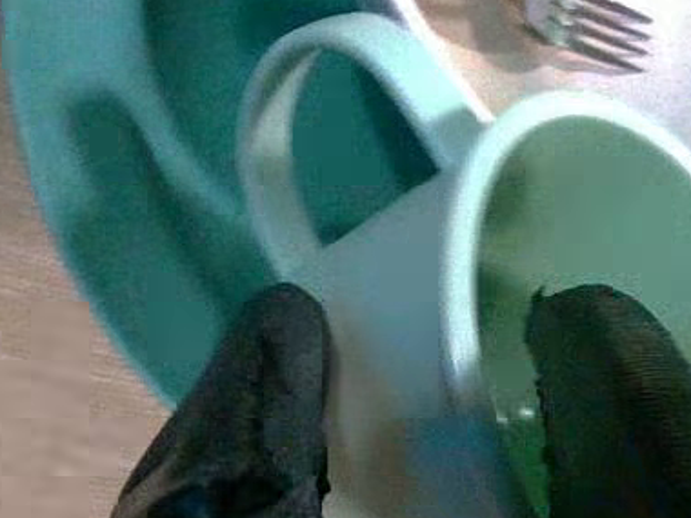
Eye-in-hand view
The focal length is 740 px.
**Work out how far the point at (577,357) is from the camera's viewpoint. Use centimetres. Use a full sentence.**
Seen from the camera, the point at (577,357) lies at a depth of 8.1cm.

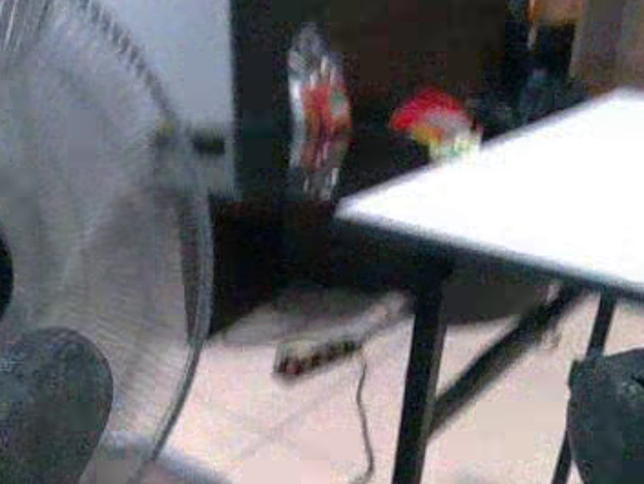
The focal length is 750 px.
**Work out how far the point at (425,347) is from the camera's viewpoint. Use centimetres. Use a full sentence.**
Seen from the camera, the point at (425,347) lies at a depth of 64.4cm.

